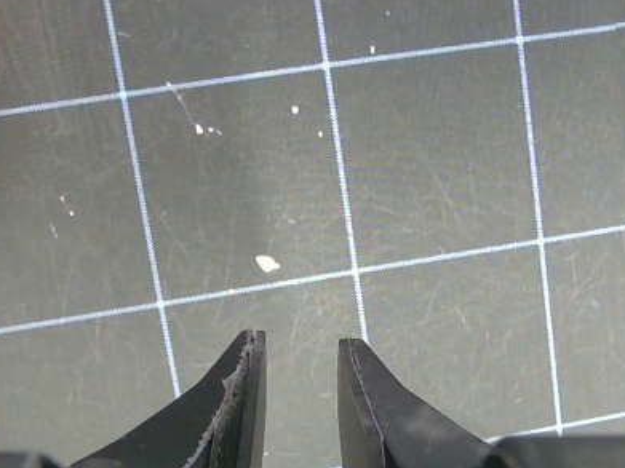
- For this image, is the spot at pixel (488, 179) less than 20 cm away from the camera? Yes or no?
- no
- How far from the camera would you say the spot at pixel (525, 396) is? No need to be exact.
- Its depth is about 35 cm.
- I'd like to know the distance between the spot at pixel (107, 109) and the spot at pixel (288, 446). No need to be exact.
- They're about 20 cm apart.
- Let me know the depth of the spot at pixel (128, 419). No need to be exact.
- I'd estimate 33 cm.
- How far does the camera sit from the spot at pixel (489, 103)? No need to be exact.
- 34 cm or so.
